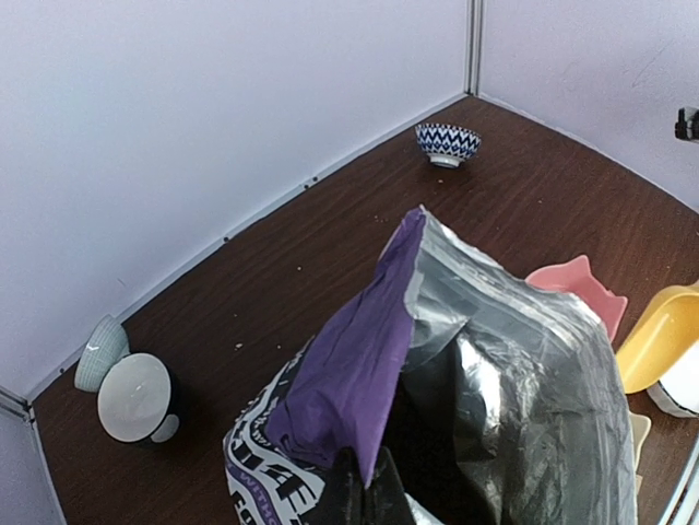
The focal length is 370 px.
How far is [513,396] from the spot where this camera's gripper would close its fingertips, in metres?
0.095

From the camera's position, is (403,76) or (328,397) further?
(403,76)

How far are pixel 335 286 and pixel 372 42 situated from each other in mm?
443

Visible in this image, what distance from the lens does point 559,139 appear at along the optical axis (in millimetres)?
658

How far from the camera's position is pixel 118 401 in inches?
14.30

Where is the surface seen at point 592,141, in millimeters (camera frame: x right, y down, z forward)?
(521, -296, 671)

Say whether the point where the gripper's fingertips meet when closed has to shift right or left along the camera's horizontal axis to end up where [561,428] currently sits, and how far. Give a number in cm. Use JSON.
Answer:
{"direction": "right", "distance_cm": 8.8}

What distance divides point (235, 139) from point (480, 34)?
0.625 m

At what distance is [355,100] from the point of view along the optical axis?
2.055ft

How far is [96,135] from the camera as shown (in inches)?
14.24

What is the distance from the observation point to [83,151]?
0.360 meters

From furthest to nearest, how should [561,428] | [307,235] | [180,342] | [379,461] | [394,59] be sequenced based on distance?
[394,59] → [307,235] → [180,342] → [561,428] → [379,461]

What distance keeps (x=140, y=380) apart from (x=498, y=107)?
86.3 cm

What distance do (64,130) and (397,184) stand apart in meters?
0.509

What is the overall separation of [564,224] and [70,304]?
0.777 metres

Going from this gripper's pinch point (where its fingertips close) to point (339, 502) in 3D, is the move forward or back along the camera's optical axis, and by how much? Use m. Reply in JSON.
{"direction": "back", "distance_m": 0.027}

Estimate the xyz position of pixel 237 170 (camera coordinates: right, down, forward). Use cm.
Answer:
(-19.3, -16.5, 54.7)

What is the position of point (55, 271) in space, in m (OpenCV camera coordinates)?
(-0.434, -0.004, 0.402)

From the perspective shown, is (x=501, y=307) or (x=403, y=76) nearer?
(x=501, y=307)

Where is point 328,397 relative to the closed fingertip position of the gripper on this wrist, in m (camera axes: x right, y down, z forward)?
(-0.010, -0.018, 0.007)

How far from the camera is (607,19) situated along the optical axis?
47.1 cm

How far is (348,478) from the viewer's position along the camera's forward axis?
0.074m

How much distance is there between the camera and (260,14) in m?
0.416

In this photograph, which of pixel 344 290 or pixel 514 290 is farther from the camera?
pixel 344 290

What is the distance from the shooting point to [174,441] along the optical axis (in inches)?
14.81

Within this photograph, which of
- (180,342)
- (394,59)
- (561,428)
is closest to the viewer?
(561,428)

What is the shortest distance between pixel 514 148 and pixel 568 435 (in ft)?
2.107
